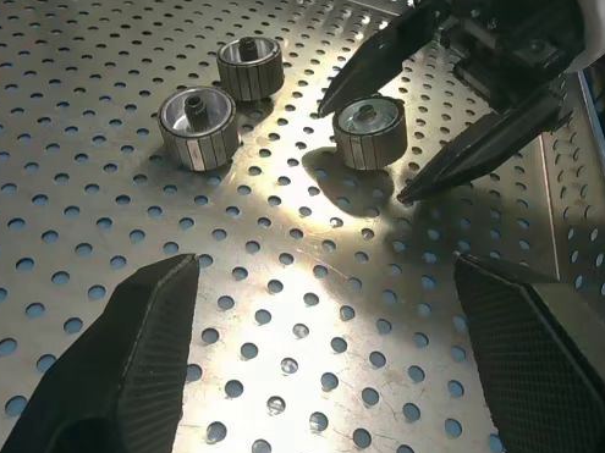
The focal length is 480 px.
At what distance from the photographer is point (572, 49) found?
0.204 metres

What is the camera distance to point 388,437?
16.1 centimetres

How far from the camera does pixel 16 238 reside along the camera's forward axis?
186 millimetres

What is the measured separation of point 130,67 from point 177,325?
234mm

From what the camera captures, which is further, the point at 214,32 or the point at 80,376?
the point at 214,32

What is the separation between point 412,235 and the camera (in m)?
0.229

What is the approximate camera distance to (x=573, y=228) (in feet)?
0.771

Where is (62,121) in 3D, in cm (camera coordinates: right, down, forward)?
(-12.2, -5.4, 23.7)

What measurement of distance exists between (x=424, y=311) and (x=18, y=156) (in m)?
0.195

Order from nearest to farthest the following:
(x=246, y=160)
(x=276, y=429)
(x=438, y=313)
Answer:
(x=276, y=429), (x=438, y=313), (x=246, y=160)

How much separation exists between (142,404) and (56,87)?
240mm

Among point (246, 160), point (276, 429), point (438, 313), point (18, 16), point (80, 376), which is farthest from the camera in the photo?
point (18, 16)

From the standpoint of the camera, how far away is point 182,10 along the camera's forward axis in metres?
0.333

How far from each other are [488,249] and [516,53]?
8.8 cm

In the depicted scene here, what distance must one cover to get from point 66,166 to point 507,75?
0.676ft

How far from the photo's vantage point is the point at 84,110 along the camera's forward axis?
0.245m

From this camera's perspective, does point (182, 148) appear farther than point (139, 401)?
Yes

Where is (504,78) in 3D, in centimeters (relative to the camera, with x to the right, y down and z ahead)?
(9.2, -6.8, 22.3)

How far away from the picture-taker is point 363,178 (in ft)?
0.816

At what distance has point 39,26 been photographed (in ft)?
0.957

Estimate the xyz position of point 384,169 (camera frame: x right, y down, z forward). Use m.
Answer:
(0.043, -0.030, 0.257)

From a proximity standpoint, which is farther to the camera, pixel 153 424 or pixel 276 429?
pixel 276 429

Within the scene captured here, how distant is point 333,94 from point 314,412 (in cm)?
15.7
